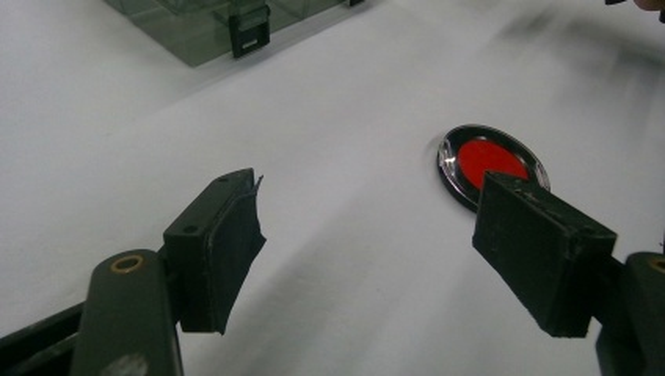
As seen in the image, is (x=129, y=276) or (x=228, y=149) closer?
(x=129, y=276)

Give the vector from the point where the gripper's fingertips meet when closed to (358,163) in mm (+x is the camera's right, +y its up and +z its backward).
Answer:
(4, 15, -68)

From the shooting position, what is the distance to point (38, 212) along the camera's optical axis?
133 mm

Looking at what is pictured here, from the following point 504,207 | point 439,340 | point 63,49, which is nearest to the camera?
point 504,207

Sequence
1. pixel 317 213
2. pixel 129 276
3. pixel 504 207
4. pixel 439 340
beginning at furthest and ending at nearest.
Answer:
pixel 317 213, pixel 439 340, pixel 504 207, pixel 129 276

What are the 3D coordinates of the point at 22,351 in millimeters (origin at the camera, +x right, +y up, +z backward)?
(-49, -26, -53)

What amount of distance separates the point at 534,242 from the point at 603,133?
22.5 centimetres

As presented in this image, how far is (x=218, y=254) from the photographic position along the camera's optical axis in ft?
0.23

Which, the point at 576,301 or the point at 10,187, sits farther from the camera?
the point at 10,187

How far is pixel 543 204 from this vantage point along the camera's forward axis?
7.7 centimetres

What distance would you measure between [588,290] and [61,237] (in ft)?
0.55

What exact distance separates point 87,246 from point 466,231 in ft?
0.54

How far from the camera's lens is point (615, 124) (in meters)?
0.25

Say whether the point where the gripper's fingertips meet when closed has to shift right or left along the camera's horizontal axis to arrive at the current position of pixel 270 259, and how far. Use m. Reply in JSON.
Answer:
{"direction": "left", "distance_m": 0.035}

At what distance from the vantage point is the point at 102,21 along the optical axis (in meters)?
0.21

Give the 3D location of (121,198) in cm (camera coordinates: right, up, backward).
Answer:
(-8.9, -0.4, -14.3)

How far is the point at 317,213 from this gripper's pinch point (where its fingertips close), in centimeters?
4.9

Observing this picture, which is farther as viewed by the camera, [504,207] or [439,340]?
[439,340]

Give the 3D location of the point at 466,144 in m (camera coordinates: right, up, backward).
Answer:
(0.076, 0.025, -0.192)

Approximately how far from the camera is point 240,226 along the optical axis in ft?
0.28

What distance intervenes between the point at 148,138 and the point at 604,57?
378 millimetres

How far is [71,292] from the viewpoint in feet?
0.39

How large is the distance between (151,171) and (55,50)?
0.340ft

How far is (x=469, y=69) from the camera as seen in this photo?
254 mm

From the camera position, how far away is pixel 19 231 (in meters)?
0.13

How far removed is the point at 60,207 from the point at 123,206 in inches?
0.90

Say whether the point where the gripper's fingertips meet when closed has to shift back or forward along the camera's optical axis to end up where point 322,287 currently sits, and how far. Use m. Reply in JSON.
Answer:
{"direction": "forward", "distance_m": 0.026}
